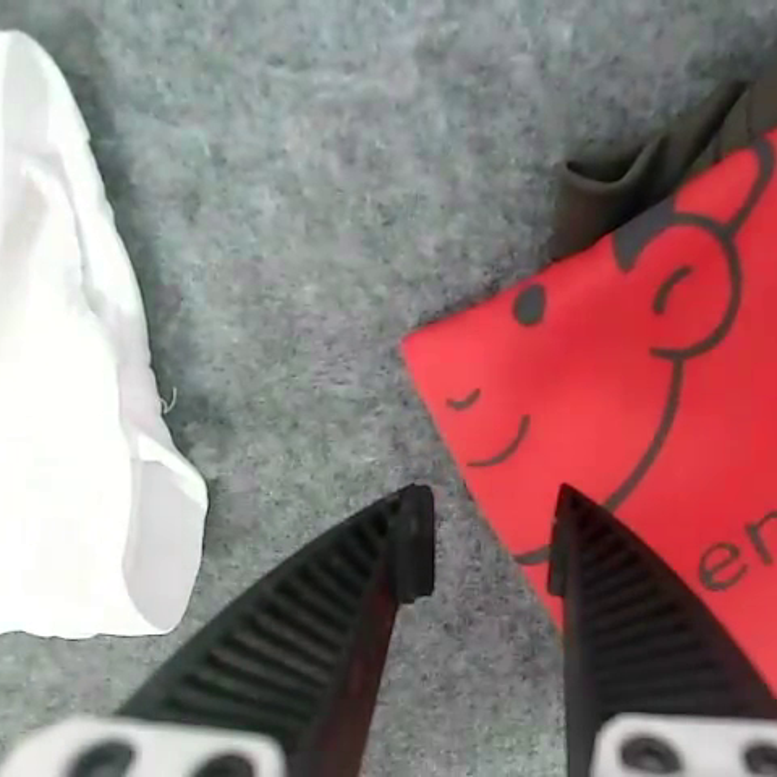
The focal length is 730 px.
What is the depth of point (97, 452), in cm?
15.9
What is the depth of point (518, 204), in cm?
16.3
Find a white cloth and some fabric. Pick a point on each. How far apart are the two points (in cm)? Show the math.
White cloth: at (80, 505), depth ≈ 16.2 cm
Fabric: at (751, 373), depth ≈ 14.5 cm
Offset in the image plane ≈ 14.5 cm
Depth offset = 16.2 - 14.5 = 1.7 cm
Straight-line distance = sqrt(offset in the image plane^2 + depth offset^2) = sqrt(14.5^2 + 1.7^2) = 14.6 cm
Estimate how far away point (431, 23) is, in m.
0.152
